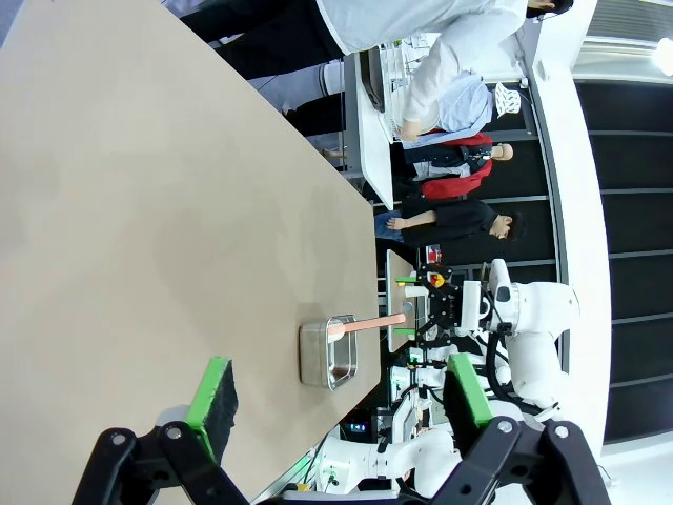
Q: Along the viewing direction, how far away is the table at x=127, y=210?
A: 12.0 in
Q: Along the viewing direction, how far away is pixel x=431, y=178?
A: 124.2 in
Q: Along the viewing direction, how far away is pixel x=619, y=478?
A: 112.4 in
Q: Along the viewing direction, how far away is pixel x=559, y=394?
A: 23.8 in
